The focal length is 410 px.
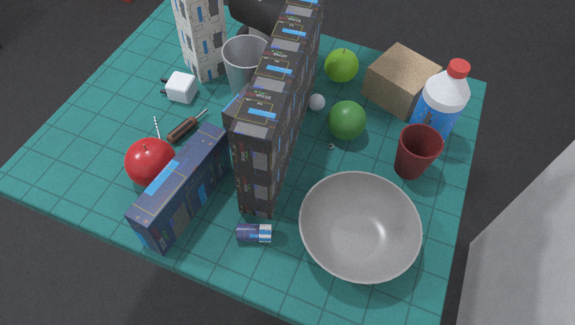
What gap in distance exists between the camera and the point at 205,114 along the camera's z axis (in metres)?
0.74

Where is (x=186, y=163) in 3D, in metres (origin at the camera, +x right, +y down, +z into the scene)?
(-0.139, 0.001, 0.567)

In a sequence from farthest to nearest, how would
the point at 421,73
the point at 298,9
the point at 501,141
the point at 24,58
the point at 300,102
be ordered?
the point at 24,58 → the point at 501,141 → the point at 421,73 → the point at 300,102 → the point at 298,9

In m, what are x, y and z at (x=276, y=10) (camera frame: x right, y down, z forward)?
(-0.019, -0.257, 0.699)

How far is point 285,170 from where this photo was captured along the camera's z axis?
653 millimetres

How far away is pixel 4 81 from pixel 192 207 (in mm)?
1435

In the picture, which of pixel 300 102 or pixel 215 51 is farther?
pixel 215 51

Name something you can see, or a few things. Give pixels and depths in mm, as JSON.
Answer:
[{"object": "screwdriver", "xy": [184, 128], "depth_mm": 700}, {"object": "cup", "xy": [420, 145], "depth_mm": 676}, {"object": "bottle", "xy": [443, 98], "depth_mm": 620}, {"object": "box", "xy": [275, 107], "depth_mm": 491}]

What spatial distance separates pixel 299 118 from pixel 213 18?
221mm

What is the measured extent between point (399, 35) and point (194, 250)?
1559mm

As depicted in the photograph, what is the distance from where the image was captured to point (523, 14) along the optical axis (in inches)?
77.24

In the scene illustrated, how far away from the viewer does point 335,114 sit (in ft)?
2.22

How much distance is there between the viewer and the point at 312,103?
0.73 meters

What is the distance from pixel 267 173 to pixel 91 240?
953mm

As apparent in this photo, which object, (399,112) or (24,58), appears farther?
(24,58)

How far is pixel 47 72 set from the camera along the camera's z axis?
1642 mm

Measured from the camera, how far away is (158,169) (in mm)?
607

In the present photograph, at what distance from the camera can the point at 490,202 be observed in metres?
1.38
